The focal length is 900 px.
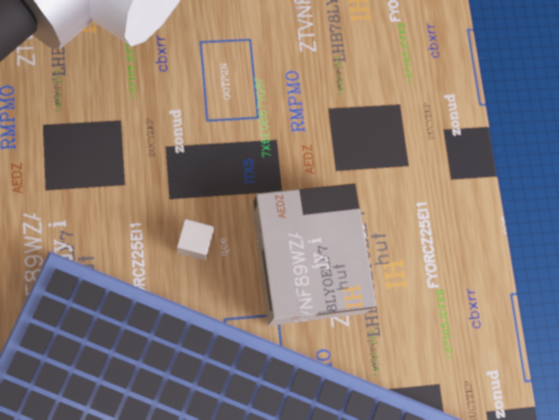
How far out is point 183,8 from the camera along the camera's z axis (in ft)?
2.16

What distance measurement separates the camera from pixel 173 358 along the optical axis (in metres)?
0.58

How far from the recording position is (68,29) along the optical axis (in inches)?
21.53

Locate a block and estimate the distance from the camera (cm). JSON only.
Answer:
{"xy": [195, 240], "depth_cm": 59.7}

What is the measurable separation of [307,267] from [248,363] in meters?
0.07

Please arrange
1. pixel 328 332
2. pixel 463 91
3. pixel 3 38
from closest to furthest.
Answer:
1. pixel 3 38
2. pixel 328 332
3. pixel 463 91

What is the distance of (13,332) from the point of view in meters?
0.57

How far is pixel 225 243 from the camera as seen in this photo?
619 mm

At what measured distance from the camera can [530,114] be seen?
5.564 feet

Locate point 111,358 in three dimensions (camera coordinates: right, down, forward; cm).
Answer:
(-10.8, 9.5, 57.8)

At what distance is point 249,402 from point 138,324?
8.7cm

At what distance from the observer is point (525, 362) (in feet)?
2.04

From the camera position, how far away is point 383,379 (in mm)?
608

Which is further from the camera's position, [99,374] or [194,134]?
[194,134]

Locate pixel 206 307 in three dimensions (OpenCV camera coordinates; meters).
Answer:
(-0.049, 0.066, 0.607)

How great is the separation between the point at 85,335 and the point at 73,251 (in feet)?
0.20

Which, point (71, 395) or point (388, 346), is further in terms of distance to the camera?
point (388, 346)

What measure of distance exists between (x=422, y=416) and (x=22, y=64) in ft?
1.20
